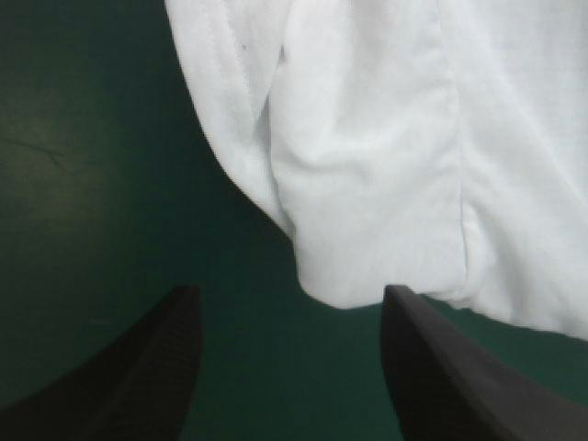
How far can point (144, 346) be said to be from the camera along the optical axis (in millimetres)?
85

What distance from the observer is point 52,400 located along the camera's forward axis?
6.8cm

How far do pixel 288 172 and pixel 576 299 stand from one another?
0.457 ft

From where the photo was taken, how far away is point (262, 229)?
19.0cm

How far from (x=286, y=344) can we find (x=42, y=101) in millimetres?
141

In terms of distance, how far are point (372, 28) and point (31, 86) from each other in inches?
4.97

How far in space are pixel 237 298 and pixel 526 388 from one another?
0.460 ft

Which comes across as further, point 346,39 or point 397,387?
point 346,39

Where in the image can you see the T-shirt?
[367, 183]

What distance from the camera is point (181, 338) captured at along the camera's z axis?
0.10m

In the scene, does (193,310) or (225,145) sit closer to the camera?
(193,310)

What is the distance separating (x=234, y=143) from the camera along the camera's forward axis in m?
0.17

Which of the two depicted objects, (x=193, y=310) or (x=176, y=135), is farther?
(x=176, y=135)

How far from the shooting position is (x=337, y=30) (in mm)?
168

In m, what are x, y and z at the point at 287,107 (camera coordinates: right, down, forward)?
(-0.001, -0.034, 0.170)

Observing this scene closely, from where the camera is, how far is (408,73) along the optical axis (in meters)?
0.17

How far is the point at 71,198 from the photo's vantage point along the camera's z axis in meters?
0.18

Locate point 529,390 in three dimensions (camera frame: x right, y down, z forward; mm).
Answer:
(38, 30, 72)
